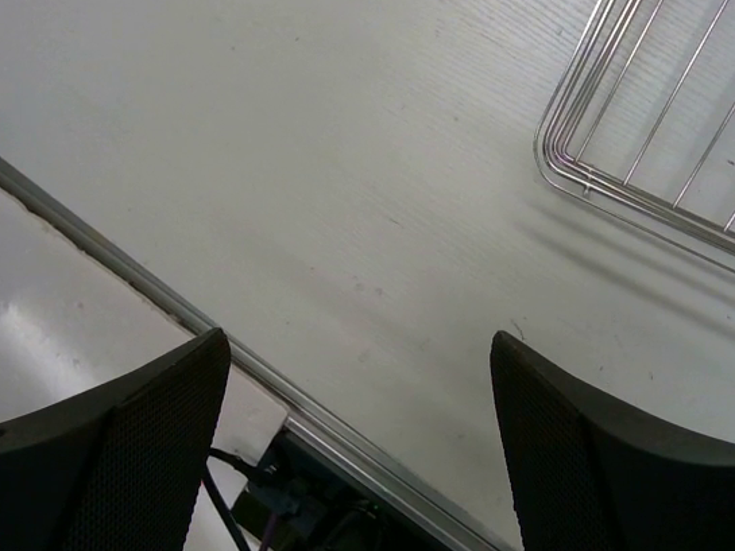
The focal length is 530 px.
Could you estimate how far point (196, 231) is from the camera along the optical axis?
1.425 feet

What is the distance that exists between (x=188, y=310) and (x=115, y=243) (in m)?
0.090

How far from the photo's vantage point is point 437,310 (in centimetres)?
37.7

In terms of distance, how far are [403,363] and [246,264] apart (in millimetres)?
147

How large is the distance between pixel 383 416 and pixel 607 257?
0.654 ft

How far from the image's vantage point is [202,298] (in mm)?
443

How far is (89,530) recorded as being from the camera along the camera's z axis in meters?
0.078

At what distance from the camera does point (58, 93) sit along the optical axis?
45.8 cm

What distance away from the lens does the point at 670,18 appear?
30.1cm

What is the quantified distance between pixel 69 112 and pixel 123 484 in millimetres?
461

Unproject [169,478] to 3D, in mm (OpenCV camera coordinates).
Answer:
(-40, 41, 107)

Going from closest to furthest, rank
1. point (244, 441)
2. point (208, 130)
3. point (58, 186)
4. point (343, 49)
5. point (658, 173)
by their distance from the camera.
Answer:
point (658, 173) → point (343, 49) → point (208, 130) → point (244, 441) → point (58, 186)

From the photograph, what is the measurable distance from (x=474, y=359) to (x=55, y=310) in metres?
0.385

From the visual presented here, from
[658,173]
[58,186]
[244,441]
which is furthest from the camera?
[58,186]

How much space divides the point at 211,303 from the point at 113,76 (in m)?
0.202

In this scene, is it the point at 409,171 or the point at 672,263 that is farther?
the point at 409,171

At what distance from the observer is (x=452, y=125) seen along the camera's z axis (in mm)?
353

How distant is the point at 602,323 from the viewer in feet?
1.120

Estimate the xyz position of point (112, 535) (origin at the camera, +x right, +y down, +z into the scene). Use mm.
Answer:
(-41, 42, 85)

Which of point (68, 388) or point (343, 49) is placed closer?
point (343, 49)

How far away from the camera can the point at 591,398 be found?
94 mm

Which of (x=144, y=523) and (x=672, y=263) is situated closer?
(x=144, y=523)

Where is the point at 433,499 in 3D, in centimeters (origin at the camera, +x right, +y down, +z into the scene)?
(5.1, 17.4, 40.4)
